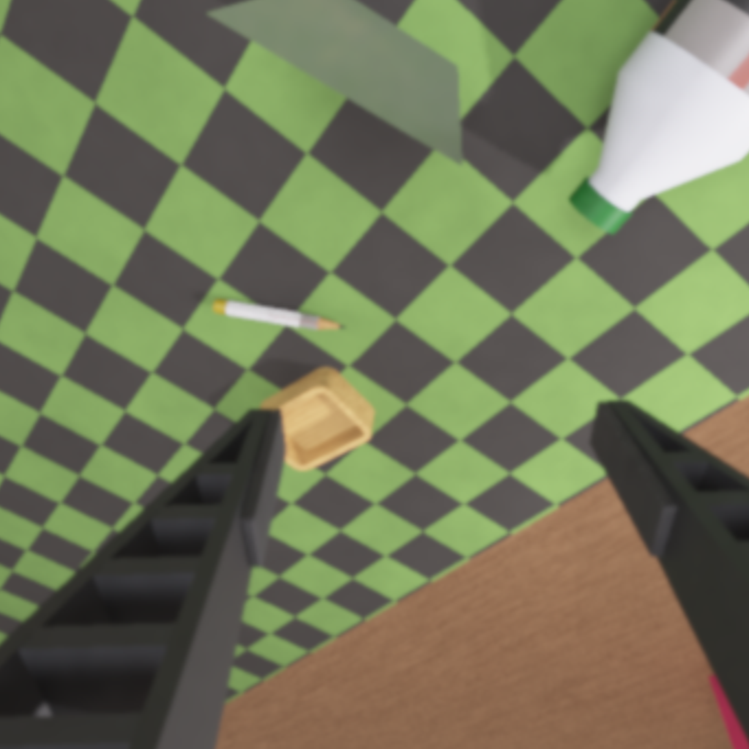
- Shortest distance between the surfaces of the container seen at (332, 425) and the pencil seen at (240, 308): 3.8 cm
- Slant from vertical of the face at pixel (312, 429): 89 deg
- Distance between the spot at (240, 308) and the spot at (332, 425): 12.1 cm
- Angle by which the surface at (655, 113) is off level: 46 deg
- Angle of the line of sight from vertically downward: 40 deg
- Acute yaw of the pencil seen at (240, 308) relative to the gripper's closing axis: 9 deg
